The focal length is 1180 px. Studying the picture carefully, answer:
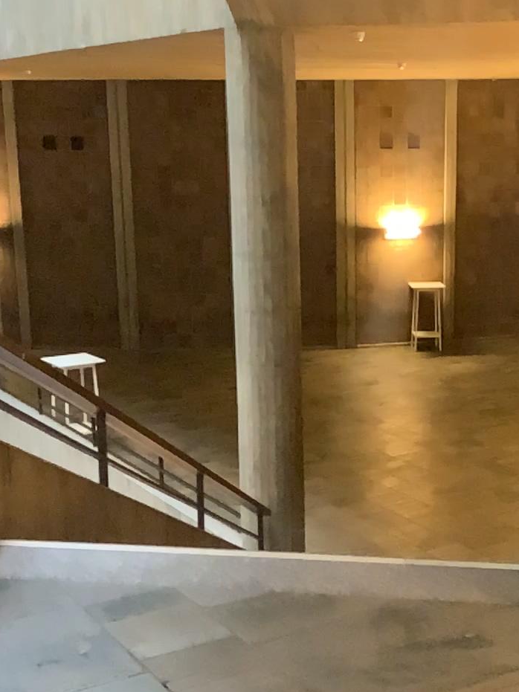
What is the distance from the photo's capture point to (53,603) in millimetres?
3723

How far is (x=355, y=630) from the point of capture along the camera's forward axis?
11.4ft

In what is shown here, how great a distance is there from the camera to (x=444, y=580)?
3841mm

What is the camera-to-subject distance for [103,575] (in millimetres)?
3953

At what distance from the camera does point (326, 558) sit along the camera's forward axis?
411cm

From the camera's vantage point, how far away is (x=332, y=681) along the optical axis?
3162mm
